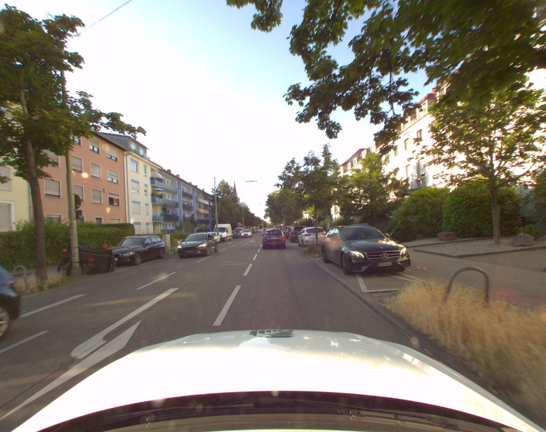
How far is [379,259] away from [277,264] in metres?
4.83

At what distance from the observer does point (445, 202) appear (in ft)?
56.3

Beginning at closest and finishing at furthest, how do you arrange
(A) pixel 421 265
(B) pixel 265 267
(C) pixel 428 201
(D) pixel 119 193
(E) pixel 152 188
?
(A) pixel 421 265
(B) pixel 265 267
(C) pixel 428 201
(D) pixel 119 193
(E) pixel 152 188

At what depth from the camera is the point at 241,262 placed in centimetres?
1224

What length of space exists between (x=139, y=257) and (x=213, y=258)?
370 centimetres

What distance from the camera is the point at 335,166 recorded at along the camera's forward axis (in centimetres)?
1635

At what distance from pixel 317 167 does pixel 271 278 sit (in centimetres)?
935

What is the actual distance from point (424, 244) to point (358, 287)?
10439 millimetres

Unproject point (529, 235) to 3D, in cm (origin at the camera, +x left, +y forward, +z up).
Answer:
(-1022, 1089, -78)

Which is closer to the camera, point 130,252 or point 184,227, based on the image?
point 130,252

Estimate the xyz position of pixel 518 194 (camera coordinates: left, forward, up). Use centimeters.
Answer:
(-1347, 1509, 117)

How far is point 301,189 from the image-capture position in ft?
52.8

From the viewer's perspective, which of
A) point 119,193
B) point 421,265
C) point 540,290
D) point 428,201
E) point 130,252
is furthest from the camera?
point 119,193

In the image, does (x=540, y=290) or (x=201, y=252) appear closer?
(x=540, y=290)

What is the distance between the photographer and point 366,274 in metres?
7.78

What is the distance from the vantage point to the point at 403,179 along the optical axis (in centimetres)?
2505

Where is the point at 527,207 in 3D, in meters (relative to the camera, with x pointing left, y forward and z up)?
(-14.27, 15.40, 0.43)

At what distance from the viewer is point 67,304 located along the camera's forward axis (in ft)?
19.9

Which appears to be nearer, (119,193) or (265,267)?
(265,267)

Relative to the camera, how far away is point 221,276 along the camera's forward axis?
8.61 meters

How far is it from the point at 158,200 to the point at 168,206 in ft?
20.2

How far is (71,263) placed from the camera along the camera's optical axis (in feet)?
34.5

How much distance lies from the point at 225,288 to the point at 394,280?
14.2ft
